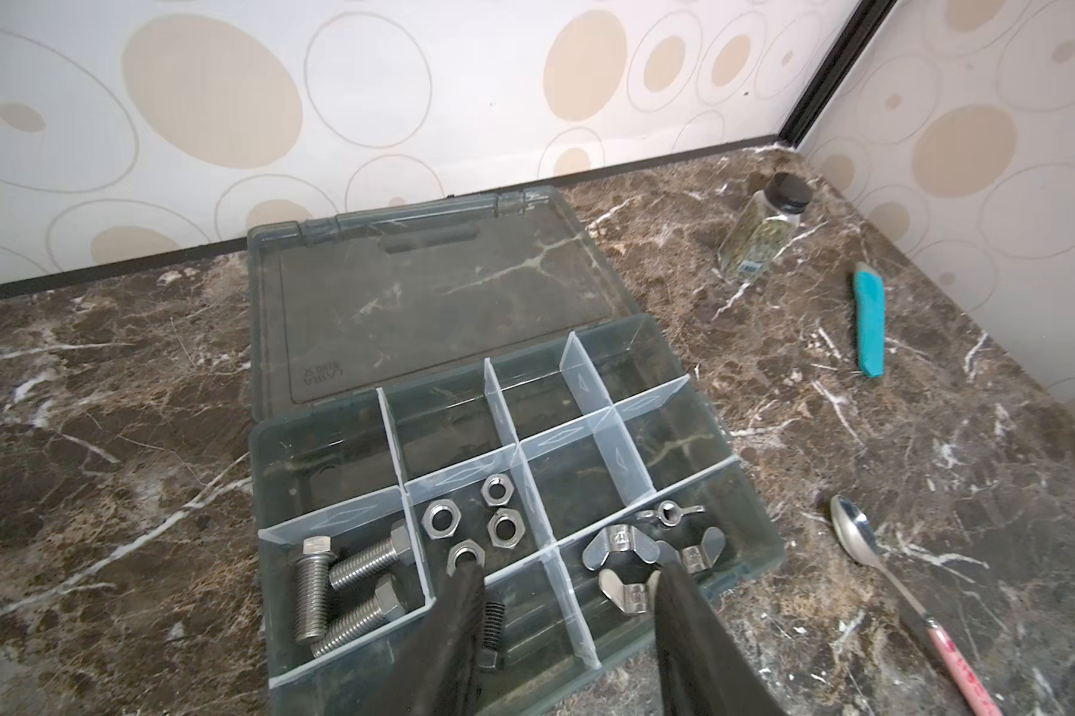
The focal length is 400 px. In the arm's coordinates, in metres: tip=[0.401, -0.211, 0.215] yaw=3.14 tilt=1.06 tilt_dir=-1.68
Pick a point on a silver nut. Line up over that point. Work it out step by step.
Silver nut: pixel (507, 515)
Spot straight below the gripper: (508, 623)
Offset right in the image ≈ -0.005 m
Offset up in the image ≈ 0.059 m
Image right, in the arm's axes = (cos(yaw), sin(yaw)) = (cos(3.14), sin(3.14)) = (-1.000, 0.002)
Image up, in the arm's axes = (-sin(yaw), cos(yaw)) = (-0.002, -1.000)
Move = offset right × image right + offset up × image up = -0.005 × (-1.000, 0.002) + 0.059 × (-0.002, -1.000) = (0.005, -0.059) m
Goal = tip + move = (0.401, -0.211) + (0.005, -0.059) = (0.406, -0.270) m
Distance to move = √(0.005² + (-0.059)²) = 0.059 m
Lined up before moving (within 0.02 m)? 0.059 ≥ 0.02, so no
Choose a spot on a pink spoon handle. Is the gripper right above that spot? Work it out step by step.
Pink spoon handle: pixel (969, 684)
Spot straight below the gripper: (508, 623)
Offset right in the image ≈ 0.327 m
Offset up in the image ≈ -0.037 m
Image right, in the arm's axes = (cos(yaw), sin(yaw)) = (cos(3.14), sin(3.14)) = (-1.000, 0.002)
Image up, in the arm's axes = (-sin(yaw), cos(yaw)) = (-0.002, -1.000)
Move = offset right × image right + offset up × image up = 0.327 × (-1.000, 0.002) + (-0.037) × (-0.002, -1.000) = (-0.327, 0.038) m
Goal = tip + move = (0.401, -0.211) + (-0.327, 0.038) = (0.074, -0.173) m
Distance to move = √((-0.327)² + 0.038²) = 0.329 m
Lined up (within 0.02 m)? 0.329 ≥ 0.02, so no
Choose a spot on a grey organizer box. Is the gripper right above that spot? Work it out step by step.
Grey organizer box: pixel (340, 488)
Spot straight below the gripper: (508, 623)
Offset right in the image ≈ -0.121 m
Offset up in the image ≈ 0.076 m
Image right, in the arm's axes = (cos(yaw), sin(yaw)) = (cos(3.14), sin(3.14)) = (-1.000, 0.002)
Image up, in the arm's axes = (-sin(yaw), cos(yaw)) = (-0.002, -1.000)
Move = offset right × image right + offset up × image up = -0.121 × (-1.000, 0.002) + 0.076 × (-0.002, -1.000) = (0.121, -0.076) m
Goal = tip + move = (0.401, -0.211) + (0.121, -0.076) = (0.522, -0.287) m
Distance to move = √(0.121² + (-0.076)²) = 0.143 m
Lined up (within 0.02 m)? 0.143 ≥ 0.02, so no
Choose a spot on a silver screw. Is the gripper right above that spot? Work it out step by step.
Silver screw: pixel (392, 550)
Spot straight below the gripper: (508, 623)
Offset right in the image ≈ -0.076 m
Offset up in the image ≈ 0.036 m
Image right, in the arm's axes = (cos(yaw), sin(yaw)) = (cos(3.14), sin(3.14)) = (-1.000, 0.002)
Image up, in the arm's axes = (-sin(yaw), cos(yaw)) = (-0.002, -1.000)
Move = offset right × image right + offset up × image up = -0.076 × (-1.000, 0.002) + 0.036 × (-0.002, -1.000) = (0.076, -0.036) m
Goal = tip + move = (0.401, -0.211) + (0.076, -0.036) = (0.477, -0.247) m
Distance to move = √(0.076² + (-0.036)²) = 0.084 m
Lined up (within 0.02 m)? 0.084 ≥ 0.02, so no
